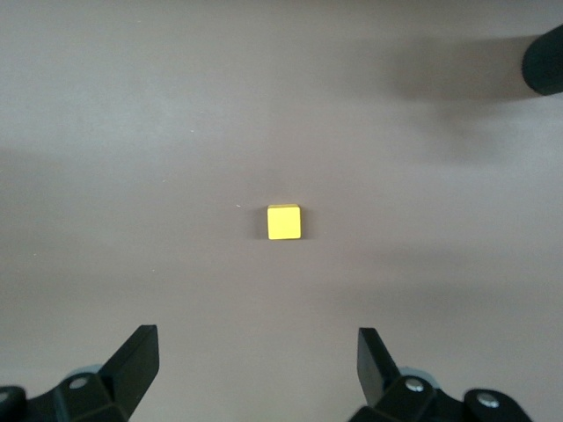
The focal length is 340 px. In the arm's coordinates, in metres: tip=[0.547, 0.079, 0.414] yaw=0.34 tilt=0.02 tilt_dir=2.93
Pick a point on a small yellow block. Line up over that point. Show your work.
Small yellow block: pixel (284, 217)
Spot straight below the gripper: (279, 226)
Offset right in the image ≈ 0.008 m
Offset up in the image ≈ 0.014 m
Image right, in the arm's axes = (cos(yaw), sin(yaw)) = (cos(0.34), sin(0.34)) = (0.943, 0.333)
Image up, in the arm's axes = (-sin(yaw), cos(yaw)) = (-0.333, 0.943)
Move = offset right × image right + offset up × image up = 0.008 × (0.943, 0.333) + 0.014 × (-0.333, 0.943) = (0.003, 0.016) m
New position = tip + move = (0.547, 0.079) + (0.003, 0.016) = (0.550, 0.095) m
Distance to move = √(0.003² + 0.016²) = 0.016 m
Lined up before the move (within 0.02 m)? 0.016 < 0.02, so yes
